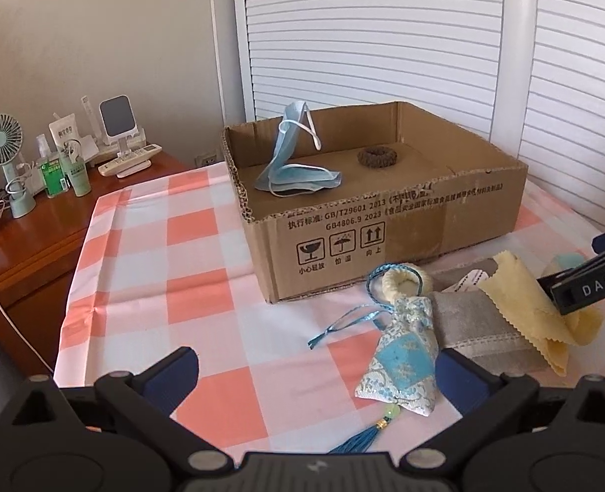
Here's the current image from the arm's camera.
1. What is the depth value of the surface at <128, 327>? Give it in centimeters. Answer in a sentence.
In this image, the depth of the surface at <128, 327> is roughly 27.0 centimeters.
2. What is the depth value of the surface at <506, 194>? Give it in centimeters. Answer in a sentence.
In this image, the depth of the surface at <506, 194> is roughly 29.2 centimeters.
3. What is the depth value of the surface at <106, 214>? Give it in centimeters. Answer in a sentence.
In this image, the depth of the surface at <106, 214> is roughly 42.5 centimeters.
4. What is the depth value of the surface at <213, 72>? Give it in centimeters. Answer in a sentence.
In this image, the depth of the surface at <213, 72> is roughly 96.3 centimeters.
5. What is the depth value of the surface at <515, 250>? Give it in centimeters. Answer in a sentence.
In this image, the depth of the surface at <515, 250> is roughly 31.4 centimeters.
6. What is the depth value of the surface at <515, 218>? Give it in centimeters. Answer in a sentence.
In this image, the depth of the surface at <515, 218> is roughly 31.5 centimeters.
